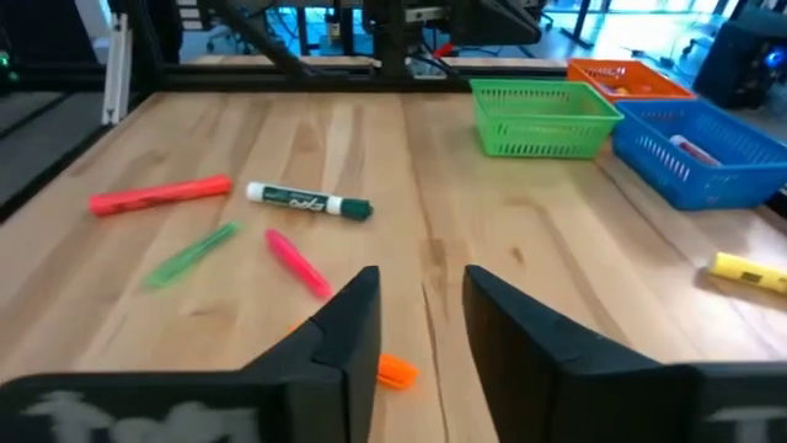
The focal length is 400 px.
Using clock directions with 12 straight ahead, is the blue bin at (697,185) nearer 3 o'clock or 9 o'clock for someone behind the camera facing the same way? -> 3 o'clock
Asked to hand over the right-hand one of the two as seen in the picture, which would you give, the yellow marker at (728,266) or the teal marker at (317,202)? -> the yellow marker
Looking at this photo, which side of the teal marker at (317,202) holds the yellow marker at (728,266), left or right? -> right
